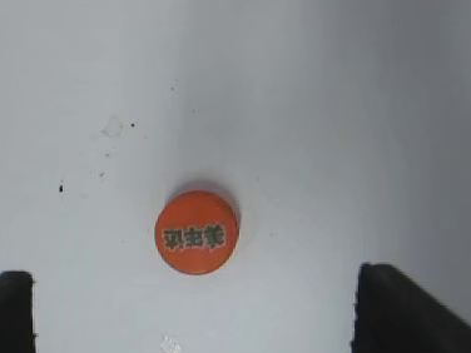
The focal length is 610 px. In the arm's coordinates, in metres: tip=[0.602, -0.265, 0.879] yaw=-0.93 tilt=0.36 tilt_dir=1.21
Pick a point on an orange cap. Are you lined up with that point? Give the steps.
Orange cap: at (197, 224)
Spot straight below the gripper: (246, 223)
Offset right in the image ≈ -0.016 m
Offset up in the image ≈ 0.001 m
Image right, in the arm's axes = (cos(yaw), sin(yaw)) = (cos(-0.93), sin(-0.93)) = (0.598, -0.802)
Image up, in the arm's axes = (-sin(yaw), cos(yaw)) = (0.802, 0.598)
Move = offset right × image right + offset up × image up = -0.016 × (0.598, -0.802) + 0.001 × (0.802, 0.598) = (-0.009, 0.013) m
New position = tip + move = (0.602, -0.265) + (-0.009, 0.013) = (0.593, -0.252) m
Distance to move = √((-0.009)² + 0.013²) = 0.016 m
Lined up (within 0.02 m)? 0.016 < 0.02, so yes
